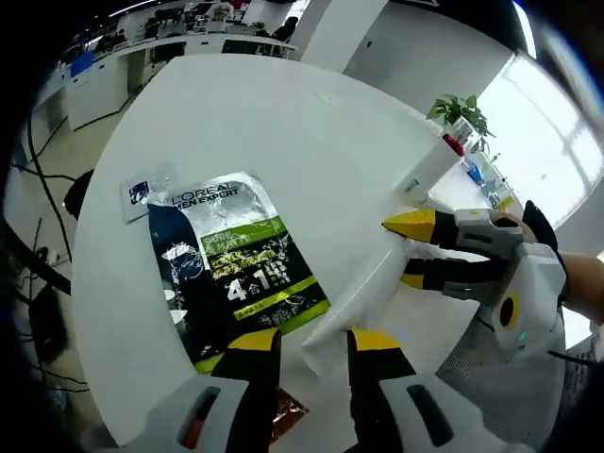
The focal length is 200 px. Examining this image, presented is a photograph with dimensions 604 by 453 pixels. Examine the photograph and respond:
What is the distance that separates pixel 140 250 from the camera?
12.1 cm

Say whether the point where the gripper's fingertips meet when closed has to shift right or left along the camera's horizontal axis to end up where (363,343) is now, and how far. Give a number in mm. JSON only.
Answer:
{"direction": "right", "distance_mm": 28}

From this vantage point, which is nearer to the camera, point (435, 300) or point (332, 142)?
point (435, 300)

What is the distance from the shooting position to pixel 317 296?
160 mm

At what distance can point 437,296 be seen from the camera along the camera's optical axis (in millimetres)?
216

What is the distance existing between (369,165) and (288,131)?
0.143 meters

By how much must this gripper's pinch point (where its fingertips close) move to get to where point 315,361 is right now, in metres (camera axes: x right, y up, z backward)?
(0.006, -0.042, -0.005)

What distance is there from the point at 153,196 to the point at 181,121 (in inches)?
6.26

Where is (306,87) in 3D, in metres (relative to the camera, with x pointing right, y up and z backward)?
(-0.014, 0.433, -0.448)

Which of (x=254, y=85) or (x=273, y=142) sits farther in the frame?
(x=254, y=85)

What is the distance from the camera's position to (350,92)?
60.6 cm

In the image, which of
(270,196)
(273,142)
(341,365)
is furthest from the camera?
(273,142)

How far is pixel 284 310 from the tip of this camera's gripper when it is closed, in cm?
2.7

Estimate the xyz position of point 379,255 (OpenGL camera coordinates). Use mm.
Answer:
(57, -14, -160)

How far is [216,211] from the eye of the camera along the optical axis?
16.3cm

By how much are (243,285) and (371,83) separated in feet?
11.266

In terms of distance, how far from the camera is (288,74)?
494mm

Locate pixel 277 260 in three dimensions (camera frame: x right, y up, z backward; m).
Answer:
(-0.028, -0.018, -0.163)

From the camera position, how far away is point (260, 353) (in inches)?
3.33

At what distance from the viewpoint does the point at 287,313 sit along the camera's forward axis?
0.473 feet

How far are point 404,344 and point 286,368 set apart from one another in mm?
121

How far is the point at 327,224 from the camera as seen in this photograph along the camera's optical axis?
20.6 cm

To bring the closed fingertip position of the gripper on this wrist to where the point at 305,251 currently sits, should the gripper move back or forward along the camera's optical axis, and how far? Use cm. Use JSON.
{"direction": "forward", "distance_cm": 5.6}

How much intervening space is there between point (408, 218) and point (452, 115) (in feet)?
3.601

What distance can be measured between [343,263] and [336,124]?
308 mm

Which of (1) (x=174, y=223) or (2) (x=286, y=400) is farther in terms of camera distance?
(1) (x=174, y=223)

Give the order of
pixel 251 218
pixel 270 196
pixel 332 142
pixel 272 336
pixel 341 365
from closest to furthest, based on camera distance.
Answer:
1. pixel 272 336
2. pixel 341 365
3. pixel 251 218
4. pixel 270 196
5. pixel 332 142
